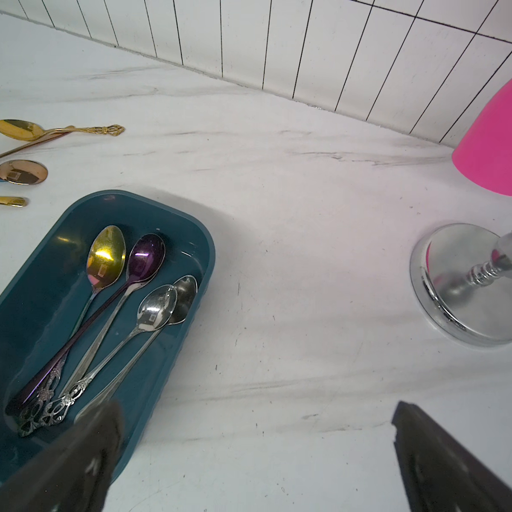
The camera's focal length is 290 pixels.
Input: If the gripper wants to steer clear of the purple spoon located at (147, 254), which way should it move laterally?
Output: right
Input: Along the image's horizontal axis, which side of the jaws does the silver spoon located at (184, 285) fall on?
Output: left
Input: Assess: does a 20 in forward motion of the gripper take the fingertips past the silver spoon located at (184, 285)? (Y/N)
Output: Y
